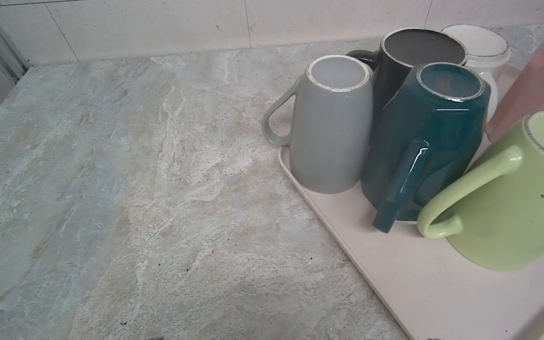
Give an estimate of the distance between point (107, 235) and point (498, 9). I need it in centimeters.
=> 72.7 cm
Who is nearer to the camera, point (478, 105) or point (107, 235)?
=> point (478, 105)
56 cm: is point (114, 276) farther than that from the camera? Answer yes or no.
=> no
Depth reading at point (252, 314) (centimeters)?
=> 20.9 cm
Which of point (498, 9) and point (452, 289) is at the greater distance from the camera?
=> point (498, 9)
Depth reading at point (329, 280) (centimeters)?
=> 22.1 cm
Based on this photo, what's the distance between point (452, 289) and point (478, 105) (centimeters)?
=> 13.6 cm
